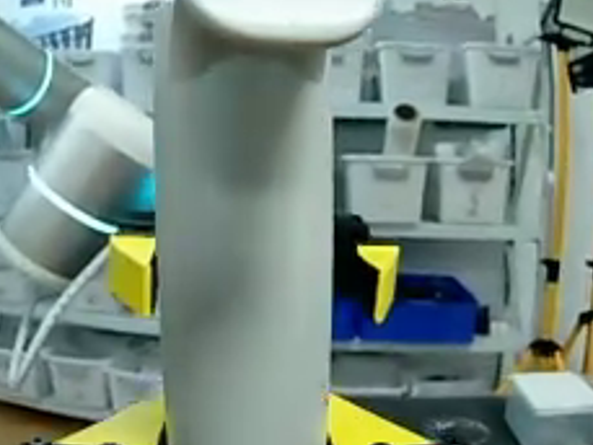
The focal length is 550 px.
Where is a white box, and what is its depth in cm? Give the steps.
Location: (384, 182)
Edges: (387, 156), (387, 223)
Span in pixels = 223 - 156 = 67 px
True span: about 23.3 cm
Distance = focal length * true span / span in pixels = 550 * 23.3 / 67 = 191.3 cm
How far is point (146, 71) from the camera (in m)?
2.095
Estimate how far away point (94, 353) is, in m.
2.194
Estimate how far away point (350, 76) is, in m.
2.010
